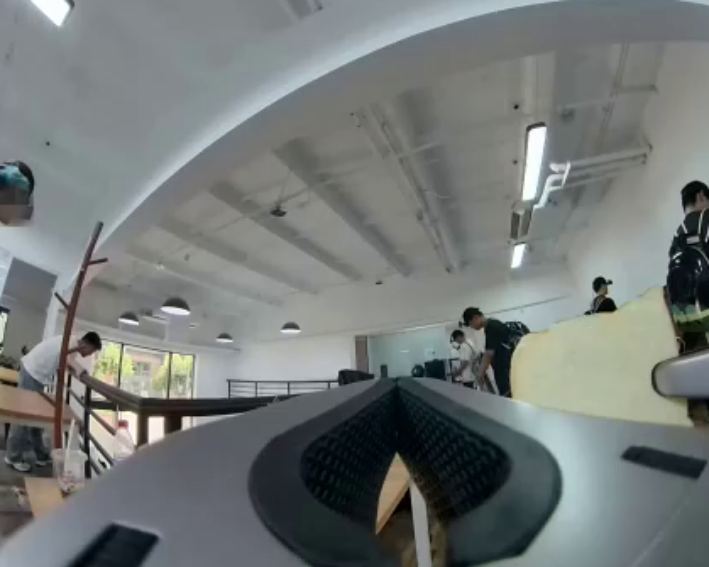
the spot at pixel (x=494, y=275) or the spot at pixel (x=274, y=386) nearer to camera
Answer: The spot at pixel (x=494, y=275), it seems.
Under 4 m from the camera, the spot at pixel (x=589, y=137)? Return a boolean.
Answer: true
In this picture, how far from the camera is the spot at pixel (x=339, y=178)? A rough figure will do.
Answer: It's roughly 3.2 m from the lens.
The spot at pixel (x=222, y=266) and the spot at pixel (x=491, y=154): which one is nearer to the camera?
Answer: the spot at pixel (x=491, y=154)
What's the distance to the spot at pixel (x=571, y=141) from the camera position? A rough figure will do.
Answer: 2.1 m, roughly.
